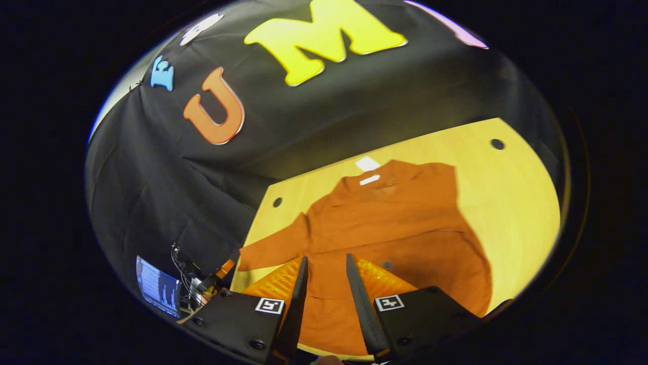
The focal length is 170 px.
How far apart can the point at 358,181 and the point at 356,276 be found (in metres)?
0.43

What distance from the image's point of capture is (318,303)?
285 mm

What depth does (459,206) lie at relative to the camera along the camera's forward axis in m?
0.28

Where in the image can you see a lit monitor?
(157, 286)

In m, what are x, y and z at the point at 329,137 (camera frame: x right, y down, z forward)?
(0.015, -0.186, 0.518)

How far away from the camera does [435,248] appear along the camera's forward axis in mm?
256

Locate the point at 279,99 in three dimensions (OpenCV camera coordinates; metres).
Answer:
(-0.136, -0.295, 0.405)

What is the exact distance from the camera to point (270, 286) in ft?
0.29

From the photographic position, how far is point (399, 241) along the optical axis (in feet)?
1.03

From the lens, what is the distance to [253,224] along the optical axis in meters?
0.68

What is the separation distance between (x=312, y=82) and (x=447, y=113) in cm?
43.6

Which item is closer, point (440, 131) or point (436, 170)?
point (436, 170)

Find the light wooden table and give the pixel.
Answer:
(506,203)

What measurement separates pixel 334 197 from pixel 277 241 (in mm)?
265

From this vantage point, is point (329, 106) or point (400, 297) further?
point (329, 106)

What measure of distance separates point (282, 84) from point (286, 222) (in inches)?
20.42

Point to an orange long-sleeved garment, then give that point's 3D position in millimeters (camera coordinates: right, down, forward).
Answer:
[395, 218], at (159, 81, 340)

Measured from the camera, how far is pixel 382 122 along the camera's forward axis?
0.45 m

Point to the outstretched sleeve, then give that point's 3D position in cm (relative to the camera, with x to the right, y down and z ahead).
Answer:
(268,248), at (-20.2, 25.1, 52.1)

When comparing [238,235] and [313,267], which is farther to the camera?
[238,235]

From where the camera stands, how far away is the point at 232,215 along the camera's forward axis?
32.49 inches
